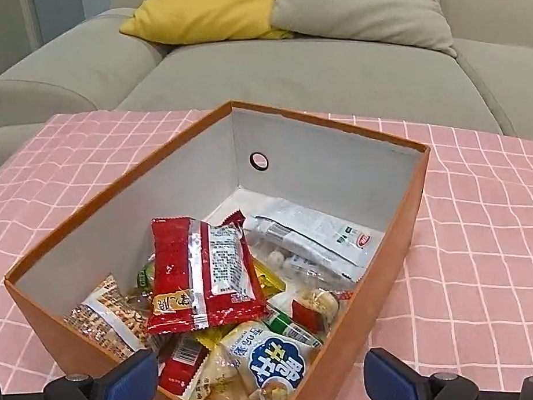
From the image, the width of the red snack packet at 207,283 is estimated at three inches.
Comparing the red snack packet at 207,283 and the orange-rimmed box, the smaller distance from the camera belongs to the red snack packet.
